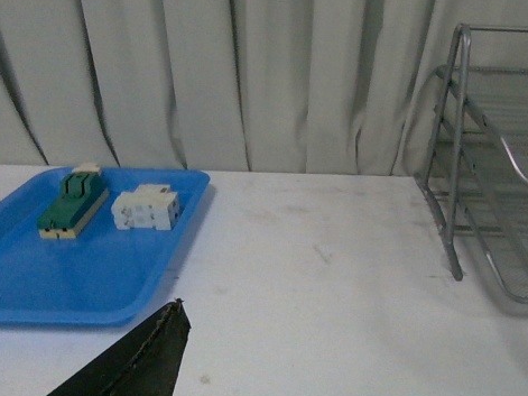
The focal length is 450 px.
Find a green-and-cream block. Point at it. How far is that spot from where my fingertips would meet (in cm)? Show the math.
Where the fingertips would meet: pixel (360, 306), depth ≈ 10.2 cm
Green-and-cream block: pixel (71, 202), depth ≈ 58.0 cm
Forward = object depth - fingertip depth = 58.0 - 10.2 = 47.8 cm
Right of the fingertips ≈ -33.5 cm
Down from the fingertips ≈ -3.4 cm
Distance = √(forward² + right² + down²) = √(47.8² + (-33.5)² + (-3.4)²) = 58.5 cm
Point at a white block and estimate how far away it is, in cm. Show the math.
Pixel: (145, 209)
Opposite edges: (111, 207), (179, 207)
Apparent size = 179 - 111 = 68 px
Real size ≈ 8.4 cm
Depth = focal length · real size / apparent size = 450 · 8.4 / 68 = 55.6 cm
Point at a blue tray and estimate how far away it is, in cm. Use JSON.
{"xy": [76, 261], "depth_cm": 52.9}
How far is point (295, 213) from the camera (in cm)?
64.1
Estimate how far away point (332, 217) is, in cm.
63.4
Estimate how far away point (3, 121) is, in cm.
67.3
